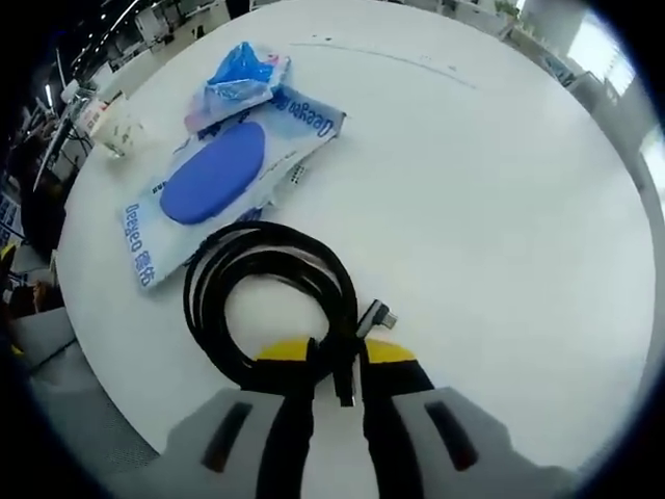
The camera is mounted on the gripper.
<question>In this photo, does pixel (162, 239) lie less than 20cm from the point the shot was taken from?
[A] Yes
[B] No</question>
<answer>[A] Yes</answer>
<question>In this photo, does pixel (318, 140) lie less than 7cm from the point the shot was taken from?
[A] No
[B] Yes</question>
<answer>[A] No</answer>
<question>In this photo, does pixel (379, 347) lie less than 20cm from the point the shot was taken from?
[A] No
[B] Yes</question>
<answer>[B] Yes</answer>
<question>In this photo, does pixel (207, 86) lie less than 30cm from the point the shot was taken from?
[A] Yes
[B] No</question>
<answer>[A] Yes</answer>
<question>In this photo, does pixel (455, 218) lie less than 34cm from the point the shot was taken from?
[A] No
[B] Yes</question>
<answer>[B] Yes</answer>
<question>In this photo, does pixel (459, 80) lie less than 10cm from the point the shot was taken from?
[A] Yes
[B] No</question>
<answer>[B] No</answer>
